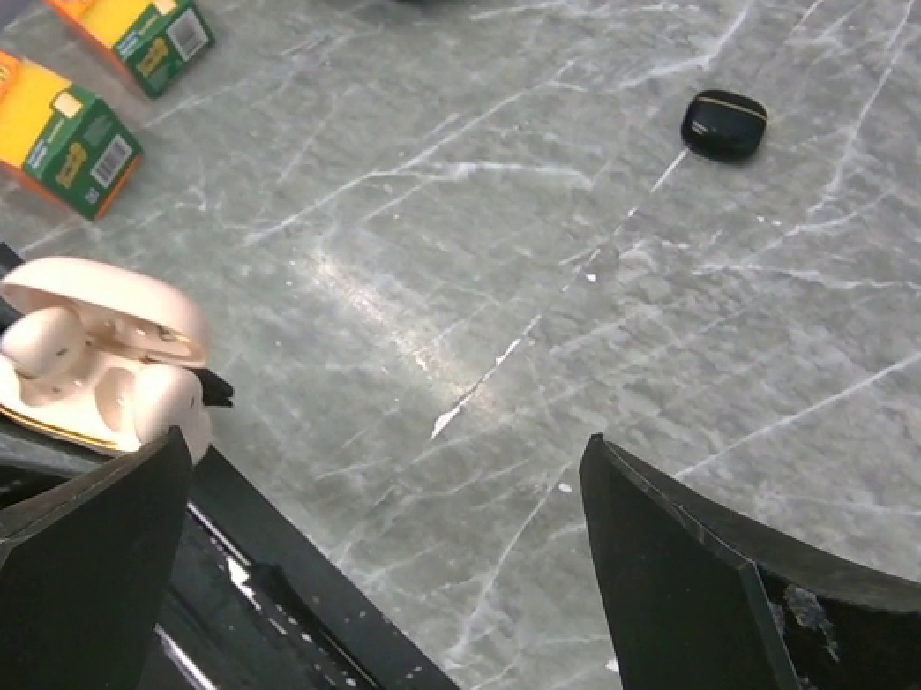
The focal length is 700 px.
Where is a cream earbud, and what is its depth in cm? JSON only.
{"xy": [168, 390], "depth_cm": 15.1}
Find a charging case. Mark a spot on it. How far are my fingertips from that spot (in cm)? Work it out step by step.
Where the fingertips would meet: at (381, 454), depth ~ 14.9 cm
Charging case: at (140, 320), depth ~ 15.8 cm
Forward = object depth - fingertip depth = 15.8 - 14.9 = 0.9 cm
Right of the fingertips ~ -5.5 cm
Down from the fingertips ~ -2.9 cm
Distance = sqrt(forward**2 + right**2 + down**2) = sqrt(0.9**2 + (-5.5)**2 + (-2.9)**2) = 6.3 cm
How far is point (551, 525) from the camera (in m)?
0.43
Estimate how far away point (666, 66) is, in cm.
50.3
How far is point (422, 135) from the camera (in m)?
0.51
